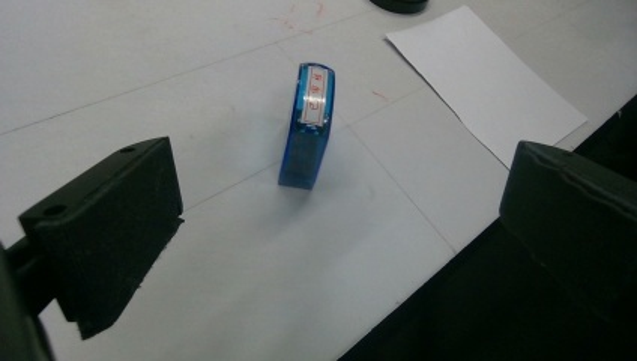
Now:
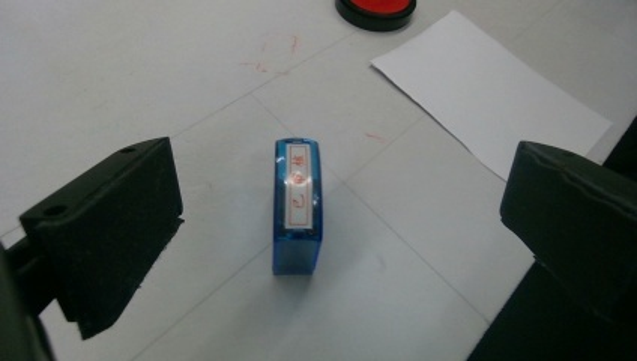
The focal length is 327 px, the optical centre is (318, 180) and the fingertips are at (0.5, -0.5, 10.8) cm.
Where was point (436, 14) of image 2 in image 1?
[448, 6]
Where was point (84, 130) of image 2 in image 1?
[129, 47]
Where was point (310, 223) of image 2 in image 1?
[321, 122]
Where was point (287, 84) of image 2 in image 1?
[309, 41]
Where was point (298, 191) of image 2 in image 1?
[314, 98]
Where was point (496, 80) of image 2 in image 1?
[493, 69]
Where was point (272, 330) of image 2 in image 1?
[271, 226]
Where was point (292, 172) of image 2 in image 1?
[311, 84]
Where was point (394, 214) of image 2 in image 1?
[388, 157]
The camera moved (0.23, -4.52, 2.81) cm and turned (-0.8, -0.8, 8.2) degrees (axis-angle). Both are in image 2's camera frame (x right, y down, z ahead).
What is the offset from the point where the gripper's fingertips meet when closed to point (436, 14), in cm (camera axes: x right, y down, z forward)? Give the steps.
In image 1: (448, 6)
Lens distortion: small
With the camera's turn undone = (448, 6) rotated by (0.8, 0.8, -8.2) degrees = (427, -18)
Parallax in y = -18 − 14 = -32 px
Pixels from centre = -18 − 180 = -198 px
Depth = (focal length × move down − pixels from centre × move ahead) ÷ parallax = (327 × (-4.52) − (-198) × 2.81) ÷ (-32) = (-1478.04 − (-556.38)) ÷ (-32) = -921.66 ÷ (-32) = 28.8 cm
Right of the camera = (x − centre x) × depth ÷ focal length = (436 − 318) × 28.8 ÷ 327 = 10.4 cm
Down from the camera = (y − centre y) × depth ÷ focal length = (14 − 180) × 28.8 ÷ 327 = -14.6 cm
Offset = (right, down, depth) − fingertips = (10.4, -14.6, 28.8) − (0.5, -0.5, 10.8) = (9.9, -14.1, 18.0) cm
Between the fingers? no
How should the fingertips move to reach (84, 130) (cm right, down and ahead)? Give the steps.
In image 1: (129, 47)
Lens distortion: small
With the camera's turn undone = (129, 47) rotated by (0.8, 0.8, -8.2) degrees = (117, 71)
Parallax in y = 71 − 130 = -59 px
Pixels from centre = 71 − 180 = -109 px
Depth = (focal length × move down − pixels from centre × move ahead) ÷ parallax = (327 × (-4.52) − (-109) × 2.81) ÷ (-59) = (-1478.04 − (-306.29)) ÷ (-59) = -1171.75 ÷ (-59) = 19.9 cm
Right of the camera ≈ -14.4 cm
Down from the camera ≈ -3.1 cm
Offset = (right, down, depth) − fingertips = (-14.4, -3.1, 19.9) − (0.5, -0.5, 10.8) = (-14.9, -2.6, 9.1) cm
Between the fingers? no
